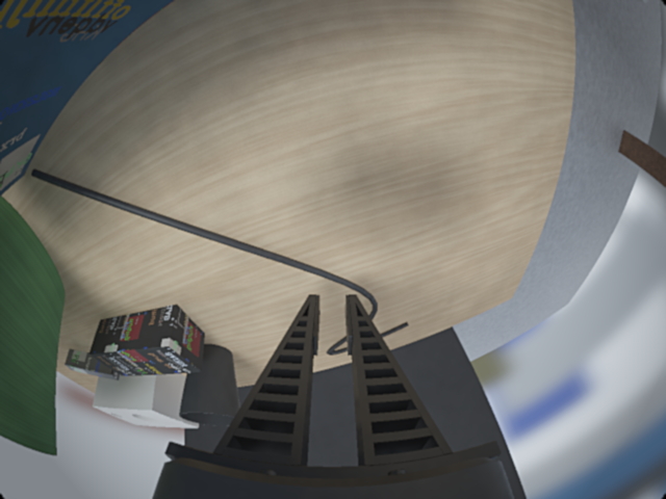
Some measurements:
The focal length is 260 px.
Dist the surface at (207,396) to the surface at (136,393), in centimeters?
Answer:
approximately 12.7 cm
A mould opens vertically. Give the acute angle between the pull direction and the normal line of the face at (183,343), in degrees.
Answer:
approximately 90°
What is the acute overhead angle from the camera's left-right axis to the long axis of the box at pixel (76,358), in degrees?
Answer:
approximately 10°
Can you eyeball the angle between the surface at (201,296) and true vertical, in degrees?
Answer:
approximately 90°
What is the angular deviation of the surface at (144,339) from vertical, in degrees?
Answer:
approximately 0°
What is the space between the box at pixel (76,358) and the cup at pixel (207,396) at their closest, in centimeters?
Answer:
approximately 11.8 cm
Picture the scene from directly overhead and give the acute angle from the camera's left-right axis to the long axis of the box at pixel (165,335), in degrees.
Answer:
approximately 8°
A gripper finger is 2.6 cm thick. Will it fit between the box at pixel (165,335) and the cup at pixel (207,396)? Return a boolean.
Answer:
false
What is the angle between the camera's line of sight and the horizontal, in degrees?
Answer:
approximately 47°
